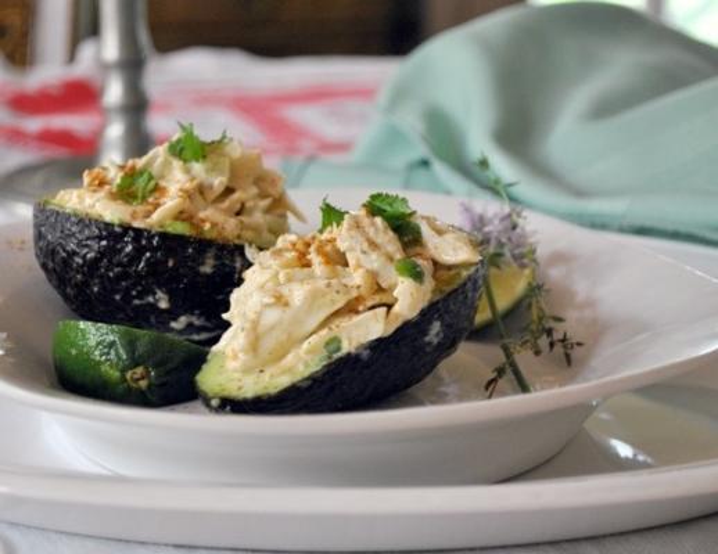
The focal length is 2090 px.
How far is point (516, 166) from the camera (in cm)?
103.0
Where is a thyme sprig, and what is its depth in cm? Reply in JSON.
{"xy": [517, 252], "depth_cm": 83.6}
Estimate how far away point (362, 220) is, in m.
0.696
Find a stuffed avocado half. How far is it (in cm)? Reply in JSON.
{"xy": [345, 313], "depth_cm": 67.4}
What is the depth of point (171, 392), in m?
0.701
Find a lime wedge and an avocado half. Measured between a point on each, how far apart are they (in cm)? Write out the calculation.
Lime wedge: pixel (125, 363), depth ≈ 69.3 cm
Avocado half: pixel (359, 364), depth ≈ 66.7 cm
Gap in the image plane ≈ 7.8 cm
Depth gap = 69.3 - 66.7 = 2.6 cm
Distance = sqrt(gap in the image plane^2 + depth gap^2) = sqrt(7.8^2 + 2.6^2) = 8.2 cm
